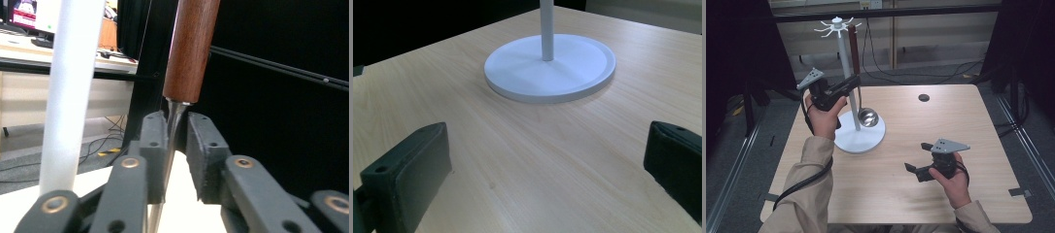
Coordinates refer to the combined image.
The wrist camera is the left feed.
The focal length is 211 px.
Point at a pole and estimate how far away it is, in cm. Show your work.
Pixel: (70, 97)
Edge pixels: (48, 94), (87, 100)
Apparent size = sqrt((87 - 48)**2 + (100 - 94)**2) = 39 px
Physical size ~ 1.7 cm
Depth = focal length * physical size / apparent size = 211 * 1.7 / 39 = 9.2 cm
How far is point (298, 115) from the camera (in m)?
1.048
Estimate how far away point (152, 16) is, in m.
1.271
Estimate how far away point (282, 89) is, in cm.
108.3
